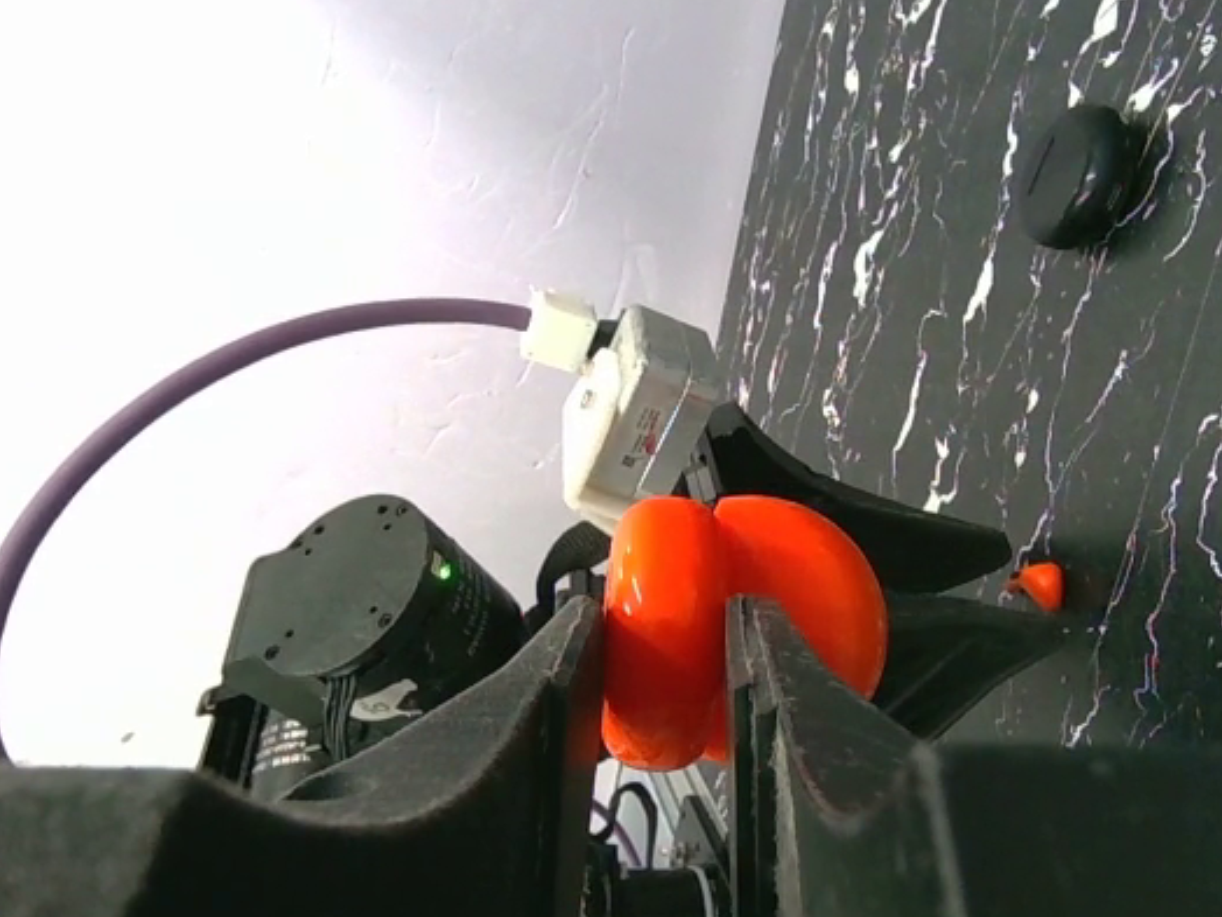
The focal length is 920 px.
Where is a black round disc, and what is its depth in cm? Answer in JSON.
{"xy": [1080, 162], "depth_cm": 30.8}
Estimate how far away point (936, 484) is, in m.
0.41
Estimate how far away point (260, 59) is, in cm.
64.9
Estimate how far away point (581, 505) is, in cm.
23.6
